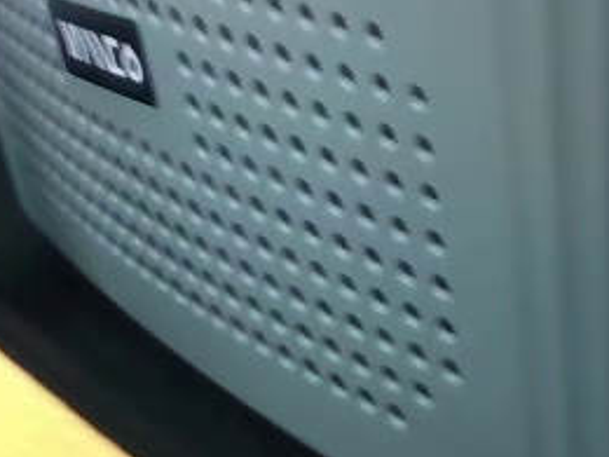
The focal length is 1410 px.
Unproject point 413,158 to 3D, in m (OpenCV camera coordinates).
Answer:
(0.021, -0.014, 0.277)

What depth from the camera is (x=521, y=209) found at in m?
0.260

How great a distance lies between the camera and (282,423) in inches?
14.72

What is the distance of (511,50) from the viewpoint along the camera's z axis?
0.243 metres

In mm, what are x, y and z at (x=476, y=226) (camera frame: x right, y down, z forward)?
(33, 0, 271)

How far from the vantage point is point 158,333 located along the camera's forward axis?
16.68 inches

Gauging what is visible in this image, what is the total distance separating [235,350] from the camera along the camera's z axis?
1.240ft

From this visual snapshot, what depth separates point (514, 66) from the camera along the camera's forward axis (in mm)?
245

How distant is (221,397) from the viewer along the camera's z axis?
40.2 centimetres

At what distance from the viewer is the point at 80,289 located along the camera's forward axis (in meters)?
0.467

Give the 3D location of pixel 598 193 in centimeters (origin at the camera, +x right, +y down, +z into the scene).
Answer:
(5.1, -0.6, 24.8)

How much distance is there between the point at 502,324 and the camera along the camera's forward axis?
27.8cm

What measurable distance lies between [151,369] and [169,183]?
75 mm
